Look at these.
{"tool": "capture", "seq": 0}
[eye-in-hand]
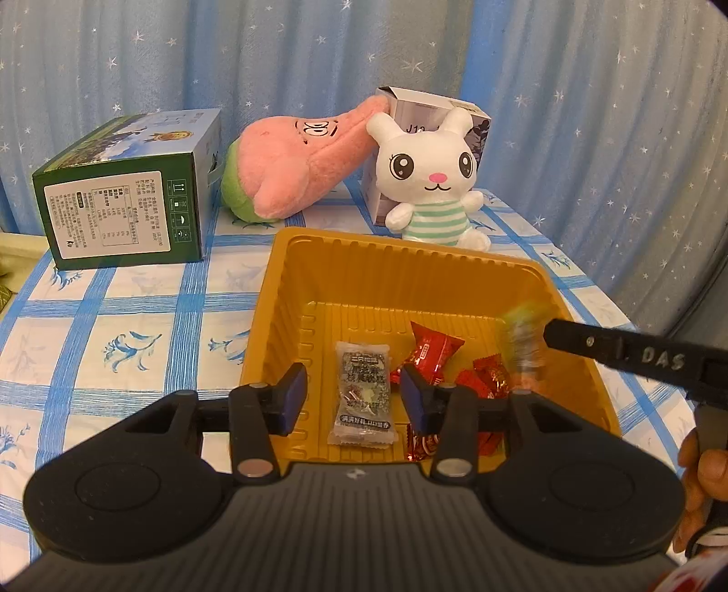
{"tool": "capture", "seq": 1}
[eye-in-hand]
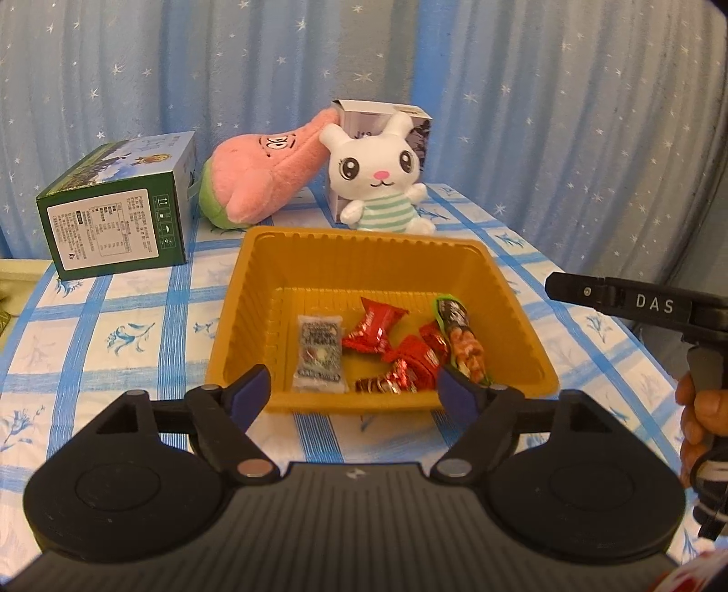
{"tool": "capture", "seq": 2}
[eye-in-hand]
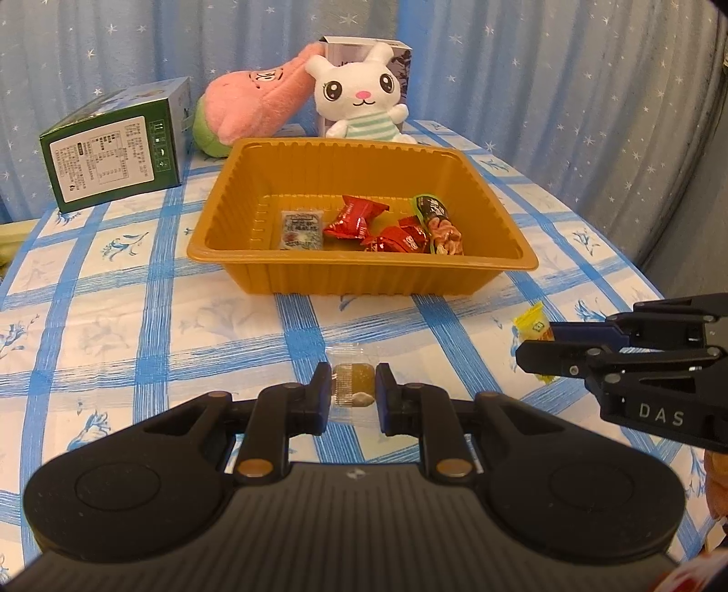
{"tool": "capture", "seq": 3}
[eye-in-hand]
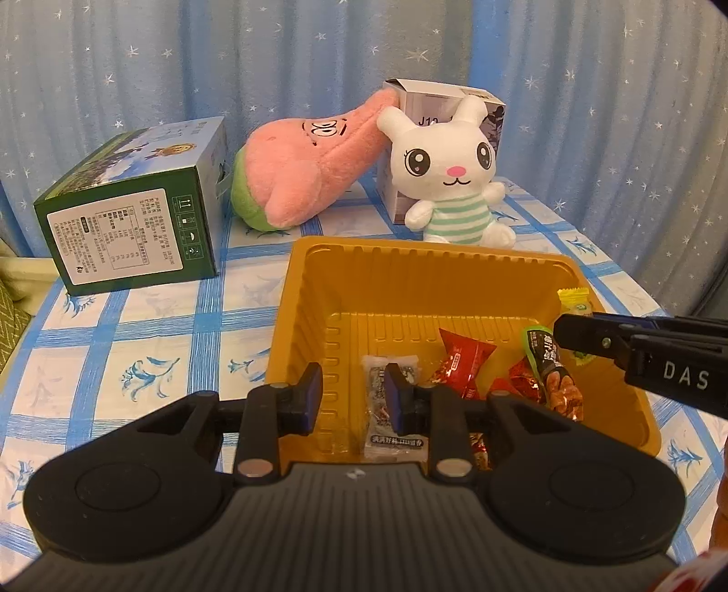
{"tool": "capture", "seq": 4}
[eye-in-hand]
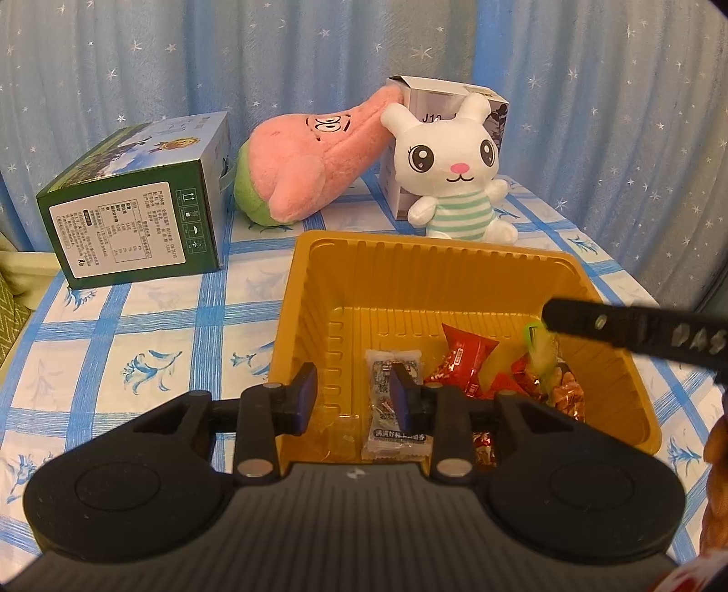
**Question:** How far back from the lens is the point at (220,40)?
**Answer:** It's roughly 477 mm from the lens.

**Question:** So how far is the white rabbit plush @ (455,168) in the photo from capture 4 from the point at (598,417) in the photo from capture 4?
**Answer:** The distance is about 275 mm.

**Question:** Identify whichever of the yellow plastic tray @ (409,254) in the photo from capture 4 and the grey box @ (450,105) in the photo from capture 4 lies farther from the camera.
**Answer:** the grey box

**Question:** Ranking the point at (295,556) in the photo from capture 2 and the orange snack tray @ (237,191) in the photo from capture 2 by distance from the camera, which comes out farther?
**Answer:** It would be the orange snack tray @ (237,191) in the photo from capture 2.

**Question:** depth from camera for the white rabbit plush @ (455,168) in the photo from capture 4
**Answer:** Roughly 326 mm.

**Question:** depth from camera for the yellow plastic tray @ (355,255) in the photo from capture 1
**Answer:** It's about 373 mm away.

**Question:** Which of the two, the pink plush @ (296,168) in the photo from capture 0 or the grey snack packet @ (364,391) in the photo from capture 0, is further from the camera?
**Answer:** The pink plush, it's more distant.

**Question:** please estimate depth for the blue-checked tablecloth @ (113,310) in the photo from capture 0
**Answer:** Its depth is about 275 mm.

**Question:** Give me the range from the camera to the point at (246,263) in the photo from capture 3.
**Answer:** It's about 369 mm away.

